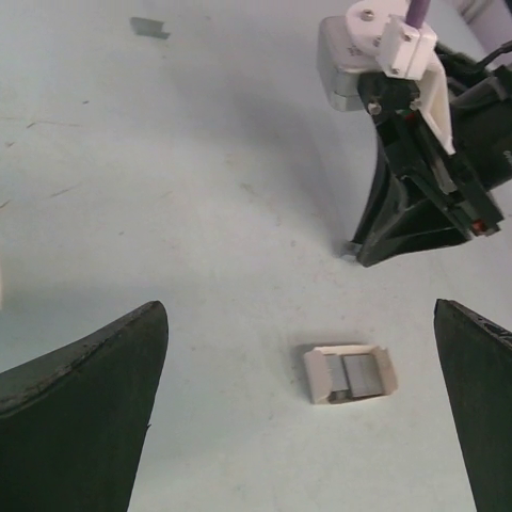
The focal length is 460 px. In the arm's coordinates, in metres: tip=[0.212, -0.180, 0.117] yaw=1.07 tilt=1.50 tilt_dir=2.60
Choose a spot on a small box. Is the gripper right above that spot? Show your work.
Small box: at (351, 373)
Where the gripper would land: (183, 406)
Gap right in the picture: about 0.103 m
Gap up in the picture: about 0.036 m
Picture right, in the arm's axes = (cos(yaw), sin(yaw)) = (cos(1.07), sin(1.07)) = (0.480, 0.877)
Picture up, in the arm's axes = (-sin(yaw), cos(yaw)) = (-0.877, 0.480)
Move = gap right * picture right + gap up * picture up = 0.103 * (0.480, 0.877) + 0.036 * (-0.877, 0.480) = (0.018, 0.108) m
New position = tip + move = (0.212, -0.180) + (0.018, 0.108) = (0.230, -0.072) m
Distance to move = sqrt(0.018^2 + 0.108^2) = 0.109 m
Lined up (within 0.02 m)? 0.109 >= 0.02, so no
